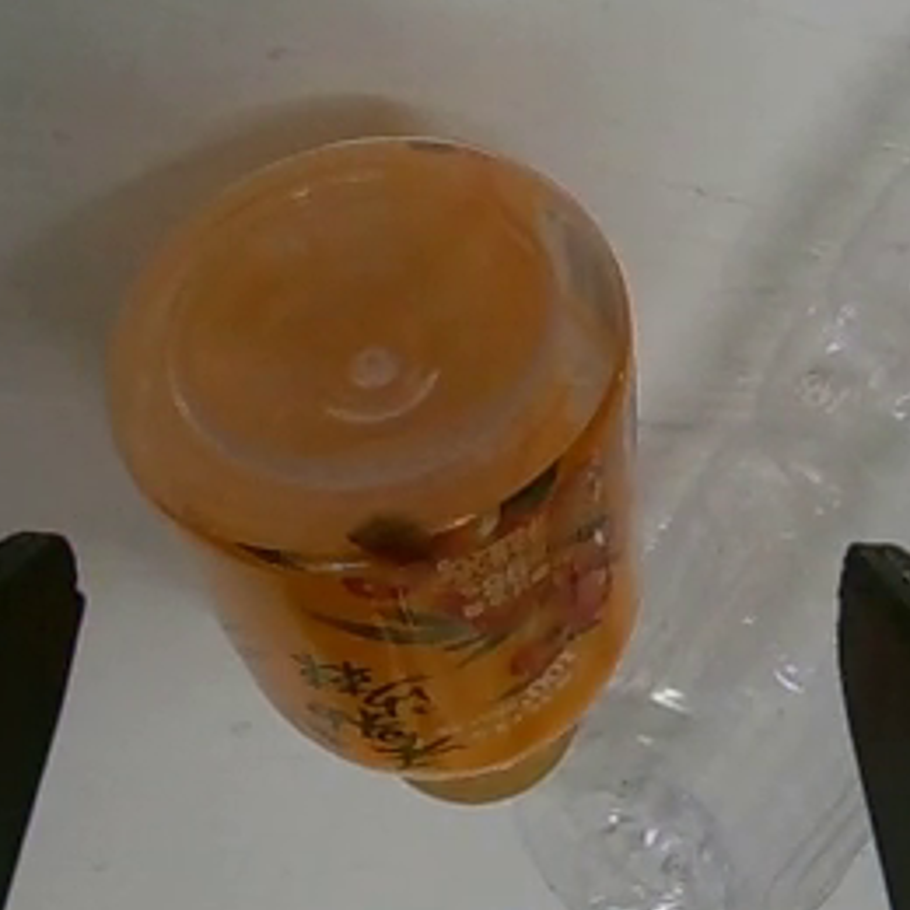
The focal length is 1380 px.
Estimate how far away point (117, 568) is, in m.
0.231
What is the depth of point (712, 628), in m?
0.299
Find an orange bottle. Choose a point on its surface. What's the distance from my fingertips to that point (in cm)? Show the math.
Where the fingertips would meet: at (449, 570), depth ≈ 14.9 cm
Orange bottle: at (372, 358), depth ≈ 15.2 cm
Forward = object depth - fingertip depth = 15.2 - 14.9 = 0.3 cm
Right of the fingertips ≈ -0.9 cm
Down from the fingertips ≈ -2.3 cm
Straight-line distance = √(forward² + right² + down²) = √(0.3² + (-0.9)² + (-2.3)²) = 2.5 cm
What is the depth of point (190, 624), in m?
0.244
